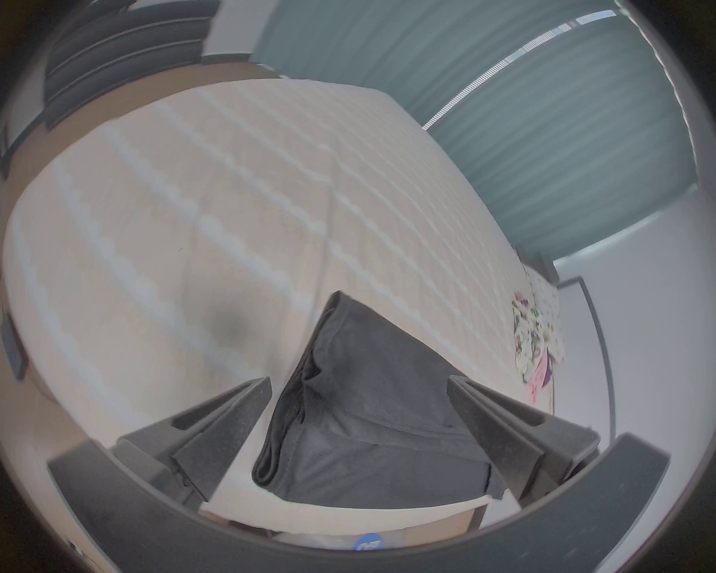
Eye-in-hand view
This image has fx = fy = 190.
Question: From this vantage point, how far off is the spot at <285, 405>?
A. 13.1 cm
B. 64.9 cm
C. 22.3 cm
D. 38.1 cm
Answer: A

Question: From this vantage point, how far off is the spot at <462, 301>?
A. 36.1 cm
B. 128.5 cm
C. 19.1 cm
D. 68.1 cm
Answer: A

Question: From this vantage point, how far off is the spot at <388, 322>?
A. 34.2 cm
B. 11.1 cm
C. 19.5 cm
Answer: C

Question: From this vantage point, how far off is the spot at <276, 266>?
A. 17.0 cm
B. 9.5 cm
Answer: A

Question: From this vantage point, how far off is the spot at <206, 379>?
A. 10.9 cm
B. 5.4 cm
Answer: A

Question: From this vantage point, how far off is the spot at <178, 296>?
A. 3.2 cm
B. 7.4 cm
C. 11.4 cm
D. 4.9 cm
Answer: C

